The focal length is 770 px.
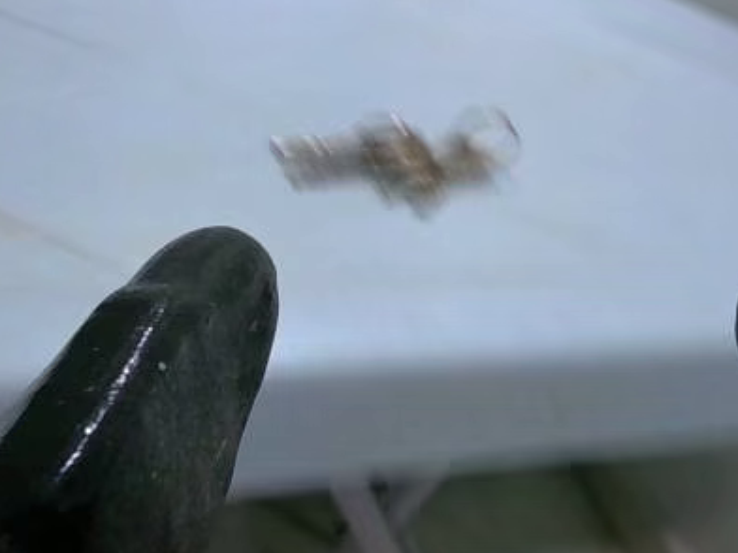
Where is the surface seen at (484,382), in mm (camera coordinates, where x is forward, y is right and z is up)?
(203, 31, -28)

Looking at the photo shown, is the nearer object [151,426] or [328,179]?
[151,426]

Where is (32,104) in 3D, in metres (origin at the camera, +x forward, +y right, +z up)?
(0.275, -0.116, 0.061)

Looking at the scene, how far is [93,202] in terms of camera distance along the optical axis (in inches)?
8.99

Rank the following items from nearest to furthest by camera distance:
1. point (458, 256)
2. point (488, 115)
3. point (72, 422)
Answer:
point (72, 422) < point (458, 256) < point (488, 115)

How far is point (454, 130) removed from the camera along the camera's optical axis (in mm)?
316

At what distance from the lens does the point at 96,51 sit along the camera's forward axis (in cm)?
32.5

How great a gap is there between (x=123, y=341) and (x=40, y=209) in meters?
0.165

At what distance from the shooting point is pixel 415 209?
0.258m

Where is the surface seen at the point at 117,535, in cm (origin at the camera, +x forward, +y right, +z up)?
(6.6, -2.0, -2.1)

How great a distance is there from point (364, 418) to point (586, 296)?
0.082 metres

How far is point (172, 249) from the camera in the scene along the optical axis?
0.098 m

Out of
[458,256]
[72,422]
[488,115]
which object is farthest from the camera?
[488,115]

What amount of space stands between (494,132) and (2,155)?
0.186 m

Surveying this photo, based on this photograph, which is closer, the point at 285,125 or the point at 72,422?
the point at 72,422

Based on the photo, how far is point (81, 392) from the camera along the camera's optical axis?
0.223 ft

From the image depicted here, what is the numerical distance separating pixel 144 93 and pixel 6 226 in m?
0.104

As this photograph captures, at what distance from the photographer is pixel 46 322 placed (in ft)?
0.605

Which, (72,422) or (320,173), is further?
(320,173)

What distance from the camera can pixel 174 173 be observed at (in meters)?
0.251

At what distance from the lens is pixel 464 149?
0.300 metres

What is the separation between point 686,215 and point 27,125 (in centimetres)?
24.3

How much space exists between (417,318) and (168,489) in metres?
0.139
